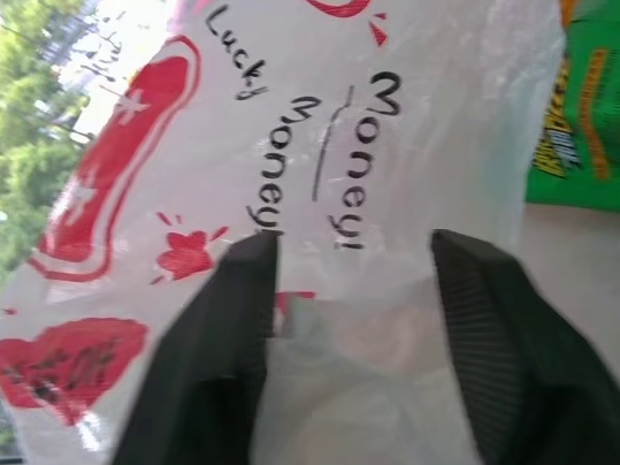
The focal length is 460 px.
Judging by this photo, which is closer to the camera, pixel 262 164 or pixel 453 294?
pixel 453 294

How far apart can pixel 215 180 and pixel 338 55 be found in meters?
0.06

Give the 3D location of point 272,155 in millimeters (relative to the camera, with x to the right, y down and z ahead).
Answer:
(-13, -26, 155)

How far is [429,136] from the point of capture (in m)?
0.15

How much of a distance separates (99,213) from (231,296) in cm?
11.4

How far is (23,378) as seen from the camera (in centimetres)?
13.5

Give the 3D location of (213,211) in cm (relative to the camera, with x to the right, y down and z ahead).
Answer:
(-3.3, -0.7, 15.7)

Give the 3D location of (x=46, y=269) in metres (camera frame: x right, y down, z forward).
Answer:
(-0.096, 0.014, 0.164)

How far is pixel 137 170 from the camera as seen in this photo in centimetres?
17.0

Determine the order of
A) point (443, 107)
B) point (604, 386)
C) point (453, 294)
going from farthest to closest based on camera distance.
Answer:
point (443, 107) > point (453, 294) > point (604, 386)

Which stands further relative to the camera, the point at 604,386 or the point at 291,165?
the point at 291,165

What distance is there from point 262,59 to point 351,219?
0.07 metres

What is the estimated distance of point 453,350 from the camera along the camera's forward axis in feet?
0.30

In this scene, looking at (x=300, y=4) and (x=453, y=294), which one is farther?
(x=300, y=4)

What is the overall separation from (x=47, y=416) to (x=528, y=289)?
128mm

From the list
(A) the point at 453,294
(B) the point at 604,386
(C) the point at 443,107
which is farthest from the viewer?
(C) the point at 443,107

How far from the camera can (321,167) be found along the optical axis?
0.15 meters

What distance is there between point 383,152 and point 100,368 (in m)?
0.11

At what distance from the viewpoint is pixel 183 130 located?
170 mm

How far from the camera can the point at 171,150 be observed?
0.17m

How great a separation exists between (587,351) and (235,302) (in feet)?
0.18

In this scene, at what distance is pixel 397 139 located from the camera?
14.6 cm

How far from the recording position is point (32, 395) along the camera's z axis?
131mm
